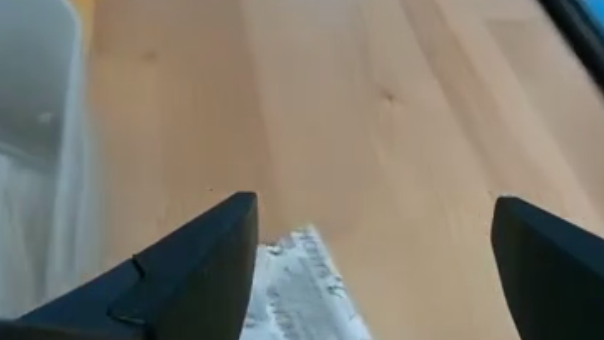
[INFO] the point at (x=138, y=56) z distance from camera: 26.7 centimetres
[INFO] the point at (x=506, y=233) depth value: 10.0 centimetres
[INFO] shallower of the point at (x=546, y=17) and the point at (x=208, y=191): the point at (x=208, y=191)
[INFO] the point at (x=146, y=126) compared to the point at (x=450, y=62), nearer: the point at (x=146, y=126)
